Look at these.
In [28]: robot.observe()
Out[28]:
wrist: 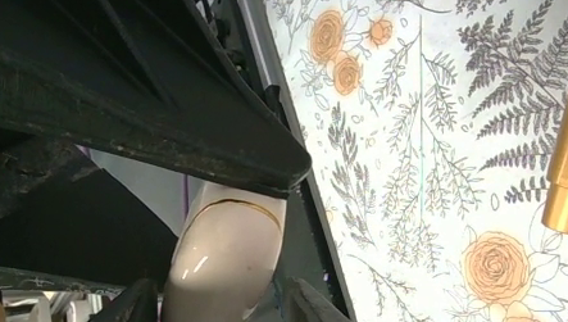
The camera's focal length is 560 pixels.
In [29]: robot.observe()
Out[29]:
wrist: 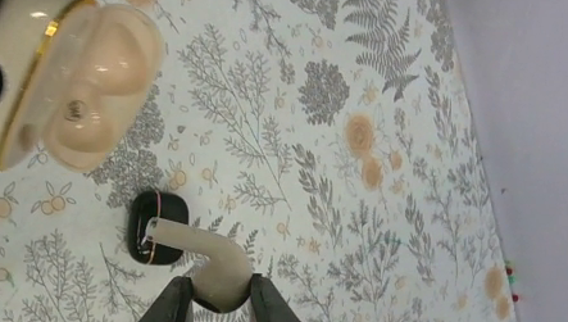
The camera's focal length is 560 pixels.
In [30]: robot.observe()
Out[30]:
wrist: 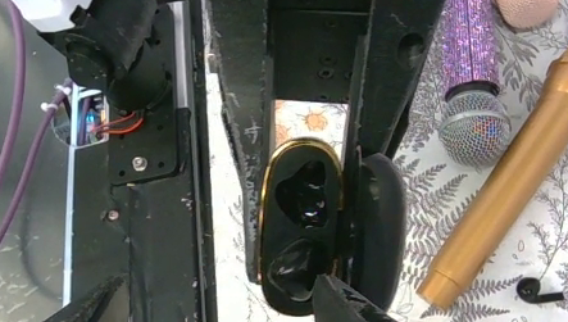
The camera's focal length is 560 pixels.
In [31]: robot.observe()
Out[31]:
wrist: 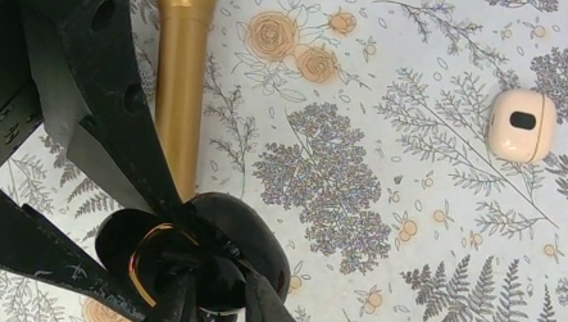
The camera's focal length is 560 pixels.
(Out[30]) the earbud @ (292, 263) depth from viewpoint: 16.3 cm
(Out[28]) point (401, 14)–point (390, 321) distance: 19.9 cm
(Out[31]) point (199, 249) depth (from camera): 15.3 cm
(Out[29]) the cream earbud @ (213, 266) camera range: 13.7 cm
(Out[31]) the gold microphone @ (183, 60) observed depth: 39.1 cm
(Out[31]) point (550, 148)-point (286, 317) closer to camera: point (286, 317)
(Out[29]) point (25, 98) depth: 12.7 cm
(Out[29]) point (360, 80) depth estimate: 55.1 cm
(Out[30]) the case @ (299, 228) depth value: 16.1 cm
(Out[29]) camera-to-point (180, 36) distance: 42.5 cm
